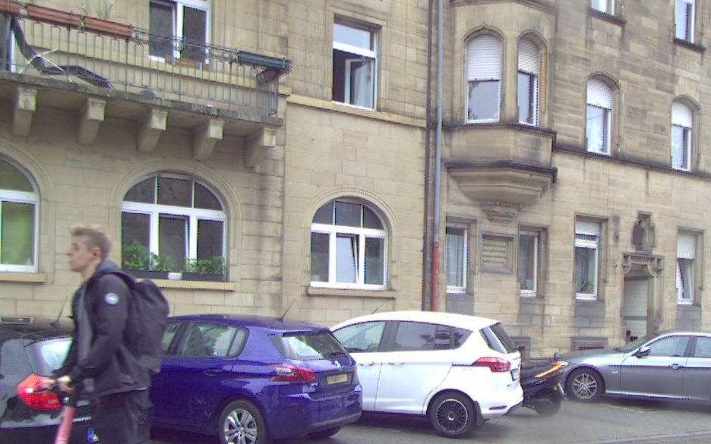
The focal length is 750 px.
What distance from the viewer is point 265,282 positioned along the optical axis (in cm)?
1444

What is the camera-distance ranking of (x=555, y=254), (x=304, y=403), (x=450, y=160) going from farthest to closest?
(x=555, y=254), (x=450, y=160), (x=304, y=403)

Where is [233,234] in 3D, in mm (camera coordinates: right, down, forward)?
(-2298, 250, 14196)

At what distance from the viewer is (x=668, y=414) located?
11903 mm

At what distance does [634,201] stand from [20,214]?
51.4 ft

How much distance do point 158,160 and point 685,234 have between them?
16052 mm

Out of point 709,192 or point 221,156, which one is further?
point 709,192

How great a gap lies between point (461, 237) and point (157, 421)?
1430 centimetres

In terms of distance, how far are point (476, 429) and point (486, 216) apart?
886 cm

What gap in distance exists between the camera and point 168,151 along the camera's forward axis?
13671mm

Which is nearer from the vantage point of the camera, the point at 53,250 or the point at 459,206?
the point at 53,250

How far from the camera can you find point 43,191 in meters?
12.5

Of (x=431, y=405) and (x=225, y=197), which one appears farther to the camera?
(x=225, y=197)

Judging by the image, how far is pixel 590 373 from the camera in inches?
537

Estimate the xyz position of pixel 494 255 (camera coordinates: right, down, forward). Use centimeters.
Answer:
(340, 80, 1832)

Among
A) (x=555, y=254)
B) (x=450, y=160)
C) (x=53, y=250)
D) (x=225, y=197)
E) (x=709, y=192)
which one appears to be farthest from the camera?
(x=709, y=192)

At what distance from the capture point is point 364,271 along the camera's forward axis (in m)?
16.8

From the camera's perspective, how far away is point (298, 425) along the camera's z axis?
7.87 m

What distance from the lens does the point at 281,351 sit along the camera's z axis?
7.97 m

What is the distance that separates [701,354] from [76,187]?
36.7ft

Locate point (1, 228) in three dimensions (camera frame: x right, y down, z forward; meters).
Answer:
(-5.90, 0.13, 12.62)

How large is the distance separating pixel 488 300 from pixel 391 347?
8.34 metres

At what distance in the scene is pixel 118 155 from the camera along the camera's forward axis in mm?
13183
